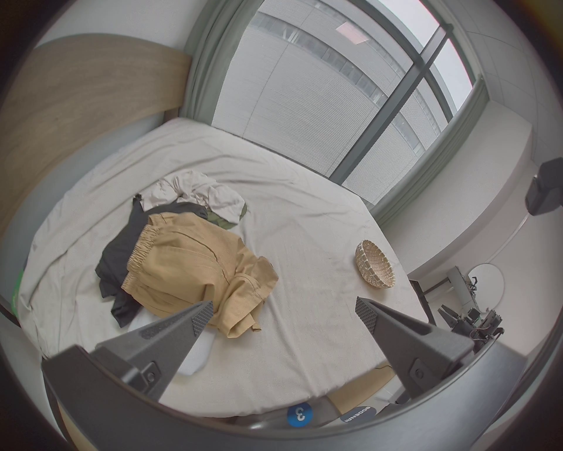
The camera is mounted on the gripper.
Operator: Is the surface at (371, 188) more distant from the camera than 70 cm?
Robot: Yes.
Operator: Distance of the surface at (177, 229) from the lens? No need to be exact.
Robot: About 23 cm.
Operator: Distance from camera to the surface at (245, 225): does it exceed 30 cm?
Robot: Yes.
